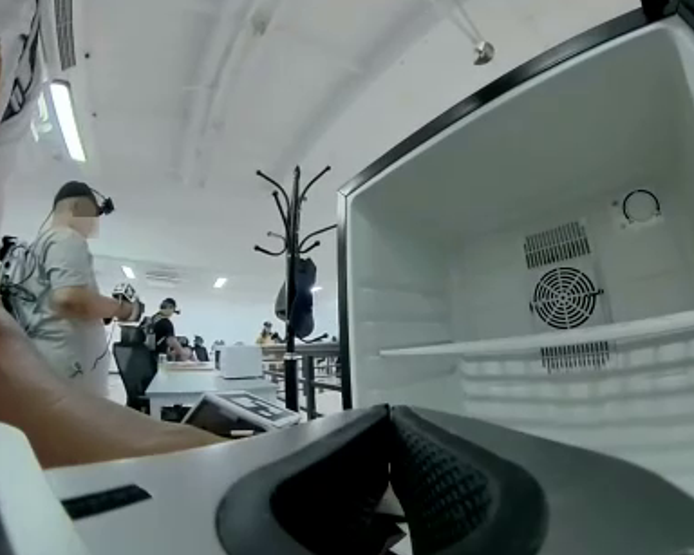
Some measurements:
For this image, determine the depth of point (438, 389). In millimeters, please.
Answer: 364 millimetres.
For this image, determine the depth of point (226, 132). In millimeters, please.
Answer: 2975 millimetres.
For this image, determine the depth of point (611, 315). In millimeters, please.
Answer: 235 millimetres.
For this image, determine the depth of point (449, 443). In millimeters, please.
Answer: 71 millimetres.
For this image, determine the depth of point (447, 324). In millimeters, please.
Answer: 410 millimetres.
